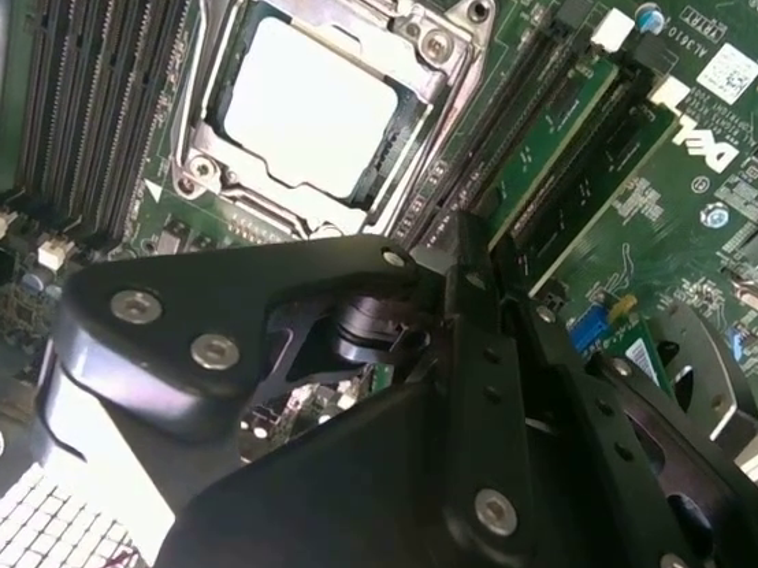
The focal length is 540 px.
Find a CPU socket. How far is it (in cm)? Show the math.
Pixel: (330, 85)
Opposite edges: (190, 65), (455, 124)
Apparent size = sqrt((455 - 190)^2 + (124 - 65)^2) = 271 px
Real size ≈ 7.9 cm
Distance from the camera = focal length * real size / apparent size = 540 * 7.9 / 271 = 15.7 cm
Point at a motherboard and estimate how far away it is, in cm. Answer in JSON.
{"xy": [651, 115], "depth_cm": 13.4}
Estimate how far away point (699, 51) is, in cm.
14.4
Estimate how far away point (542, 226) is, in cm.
16.7
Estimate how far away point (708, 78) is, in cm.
14.7
